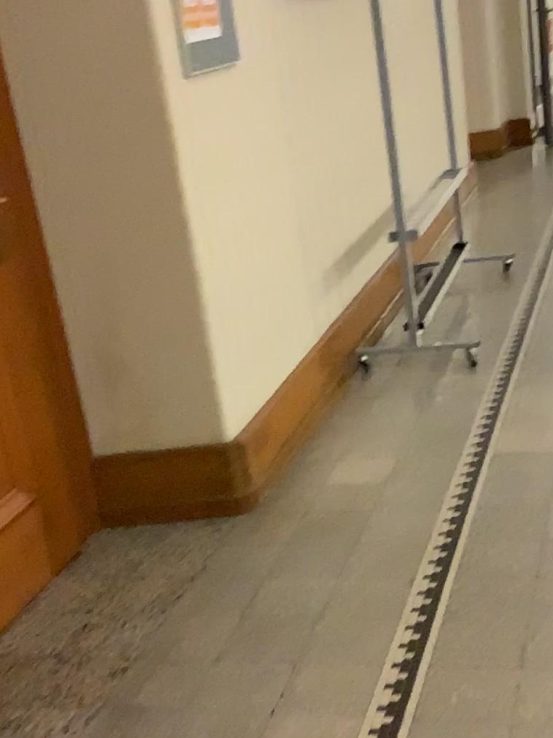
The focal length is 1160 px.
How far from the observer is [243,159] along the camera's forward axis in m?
3.69

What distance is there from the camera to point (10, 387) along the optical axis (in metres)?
3.08

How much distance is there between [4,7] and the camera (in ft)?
10.2

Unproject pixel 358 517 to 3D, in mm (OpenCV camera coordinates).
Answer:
(234, 426, 3279)

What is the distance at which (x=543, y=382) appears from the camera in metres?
4.14

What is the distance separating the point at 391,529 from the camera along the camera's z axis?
3175 millimetres

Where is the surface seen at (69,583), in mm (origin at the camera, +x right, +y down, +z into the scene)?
(-558, 581, 3123)

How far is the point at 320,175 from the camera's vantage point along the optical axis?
450 centimetres

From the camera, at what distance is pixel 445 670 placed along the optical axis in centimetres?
247

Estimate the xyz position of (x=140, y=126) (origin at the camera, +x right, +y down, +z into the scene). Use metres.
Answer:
(-0.36, -0.64, 3.14)

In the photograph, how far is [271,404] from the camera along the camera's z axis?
3831mm

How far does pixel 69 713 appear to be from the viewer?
2.51 meters

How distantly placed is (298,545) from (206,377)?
0.57 m

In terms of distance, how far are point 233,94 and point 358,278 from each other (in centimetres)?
143
